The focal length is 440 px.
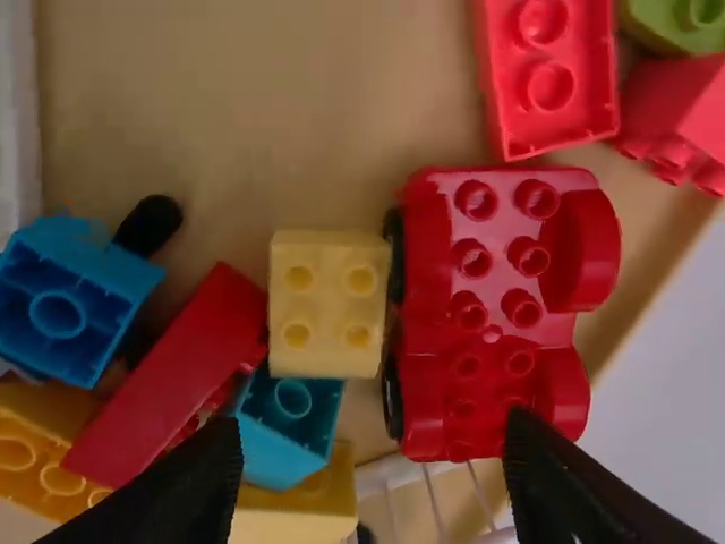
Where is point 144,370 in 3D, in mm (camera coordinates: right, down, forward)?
(-62, 26, 120)

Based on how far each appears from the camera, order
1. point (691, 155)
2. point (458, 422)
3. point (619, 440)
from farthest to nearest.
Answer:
point (619, 440)
point (458, 422)
point (691, 155)

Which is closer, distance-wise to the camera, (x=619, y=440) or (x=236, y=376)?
(x=236, y=376)

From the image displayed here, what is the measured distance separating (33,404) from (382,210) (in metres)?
0.12

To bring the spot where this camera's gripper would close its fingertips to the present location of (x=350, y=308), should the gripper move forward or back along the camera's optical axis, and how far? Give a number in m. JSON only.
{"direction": "forward", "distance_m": 0.028}

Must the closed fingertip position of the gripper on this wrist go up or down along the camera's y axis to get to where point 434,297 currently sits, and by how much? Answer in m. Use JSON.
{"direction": "up", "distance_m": 0.029}

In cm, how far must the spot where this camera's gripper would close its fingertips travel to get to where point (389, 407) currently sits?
4.1

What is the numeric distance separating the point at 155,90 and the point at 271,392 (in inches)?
3.64

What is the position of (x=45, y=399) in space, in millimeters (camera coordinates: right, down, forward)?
(-103, 39, 139)

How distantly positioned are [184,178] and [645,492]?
22.0 centimetres

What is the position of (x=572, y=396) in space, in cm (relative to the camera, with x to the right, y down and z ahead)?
(5.8, 3.4, 12.7)

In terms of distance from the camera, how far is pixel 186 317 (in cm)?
12.0

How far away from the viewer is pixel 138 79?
4.68 inches

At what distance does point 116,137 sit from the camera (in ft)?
0.41

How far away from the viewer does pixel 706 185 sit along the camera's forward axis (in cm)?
11.4

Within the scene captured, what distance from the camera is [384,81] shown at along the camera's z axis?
123 mm

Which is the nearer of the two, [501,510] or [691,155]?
[691,155]

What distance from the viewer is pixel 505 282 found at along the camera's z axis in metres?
0.12

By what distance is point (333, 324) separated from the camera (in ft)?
0.41

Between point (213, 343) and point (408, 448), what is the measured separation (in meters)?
0.06

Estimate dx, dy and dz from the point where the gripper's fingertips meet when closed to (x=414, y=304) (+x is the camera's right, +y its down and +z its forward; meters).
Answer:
(0.010, -0.027, 0.022)

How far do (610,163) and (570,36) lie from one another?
4.1 centimetres

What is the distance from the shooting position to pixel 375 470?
0.17 m

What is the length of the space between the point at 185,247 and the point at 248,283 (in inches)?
0.88

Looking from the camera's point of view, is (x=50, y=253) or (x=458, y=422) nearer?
(x=50, y=253)

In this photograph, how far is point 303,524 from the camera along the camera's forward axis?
149 millimetres

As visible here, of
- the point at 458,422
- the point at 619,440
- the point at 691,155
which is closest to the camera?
the point at 691,155
